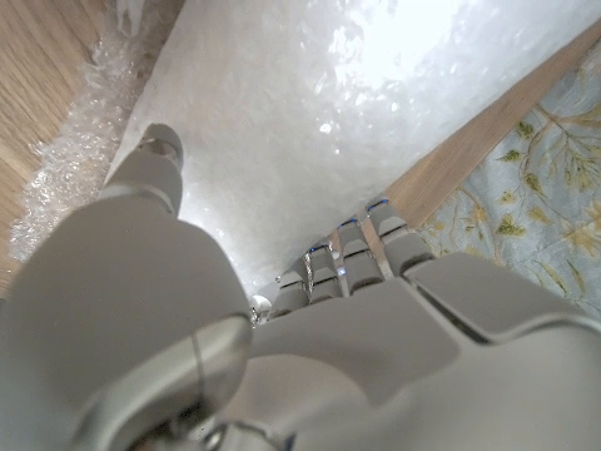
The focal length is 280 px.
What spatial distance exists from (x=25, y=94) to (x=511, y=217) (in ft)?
2.296

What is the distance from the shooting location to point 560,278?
52.0 cm

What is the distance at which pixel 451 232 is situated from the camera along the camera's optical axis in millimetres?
721

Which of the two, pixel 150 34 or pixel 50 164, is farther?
pixel 50 164

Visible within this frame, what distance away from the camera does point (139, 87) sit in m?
0.165

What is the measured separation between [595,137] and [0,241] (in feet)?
2.244

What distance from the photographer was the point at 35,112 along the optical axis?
155 mm

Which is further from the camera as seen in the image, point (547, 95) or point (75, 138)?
point (547, 95)

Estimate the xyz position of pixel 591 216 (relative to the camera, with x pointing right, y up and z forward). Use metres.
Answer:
(0.432, 0.012, 0.444)

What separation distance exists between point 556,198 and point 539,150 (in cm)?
7.7

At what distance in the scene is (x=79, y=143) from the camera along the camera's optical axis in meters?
0.175

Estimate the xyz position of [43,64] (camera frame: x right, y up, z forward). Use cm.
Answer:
(-13.6, 7.8, 14.0)

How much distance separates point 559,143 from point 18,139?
0.640m

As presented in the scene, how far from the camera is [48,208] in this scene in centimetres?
19.7

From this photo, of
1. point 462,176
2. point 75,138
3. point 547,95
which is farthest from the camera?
point 462,176

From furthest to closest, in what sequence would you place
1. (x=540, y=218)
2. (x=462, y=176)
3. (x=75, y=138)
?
(x=462, y=176) → (x=540, y=218) → (x=75, y=138)

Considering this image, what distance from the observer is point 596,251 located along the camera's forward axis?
0.454 meters

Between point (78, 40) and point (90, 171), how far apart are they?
0.252 feet

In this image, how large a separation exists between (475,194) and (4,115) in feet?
2.351

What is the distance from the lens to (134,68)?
158 mm

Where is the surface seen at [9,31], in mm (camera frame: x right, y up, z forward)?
(-138, 84, 125)

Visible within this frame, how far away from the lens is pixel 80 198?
0.642 feet
